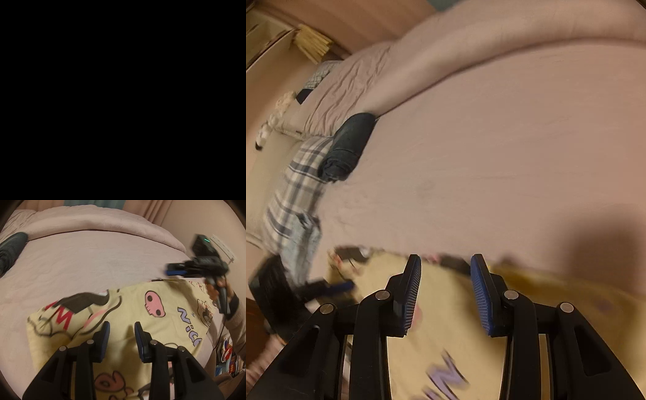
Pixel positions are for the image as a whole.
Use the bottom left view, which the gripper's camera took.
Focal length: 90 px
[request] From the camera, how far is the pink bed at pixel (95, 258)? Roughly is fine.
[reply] The depth is 20cm.
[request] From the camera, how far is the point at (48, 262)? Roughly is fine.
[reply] The depth is 16cm.
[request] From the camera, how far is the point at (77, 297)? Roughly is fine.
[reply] The depth is 13cm.
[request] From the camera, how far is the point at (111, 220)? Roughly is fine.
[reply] The depth is 33cm.
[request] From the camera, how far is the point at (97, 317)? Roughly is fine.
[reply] The depth is 12cm.
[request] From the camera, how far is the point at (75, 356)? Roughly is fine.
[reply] The depth is 6cm.
